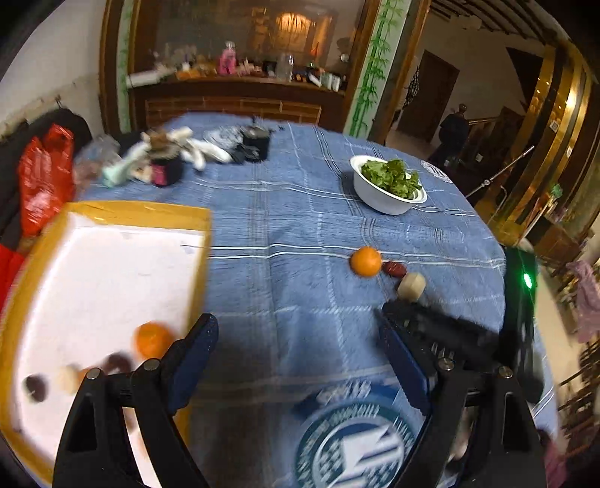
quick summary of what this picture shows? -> A black gripper is over a table with a blue cloth, with some food items, a yellow-edged white tray or board and assorted clutter around, in an indoor room.
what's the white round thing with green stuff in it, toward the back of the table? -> It's a white bowl holding leafy greens.
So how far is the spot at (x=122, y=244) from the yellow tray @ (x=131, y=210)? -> around 4.3cm
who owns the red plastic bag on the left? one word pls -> Unknown
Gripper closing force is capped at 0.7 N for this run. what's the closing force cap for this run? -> The closing force cap is 0.7 N.
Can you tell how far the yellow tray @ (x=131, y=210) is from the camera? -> around 22.2cm
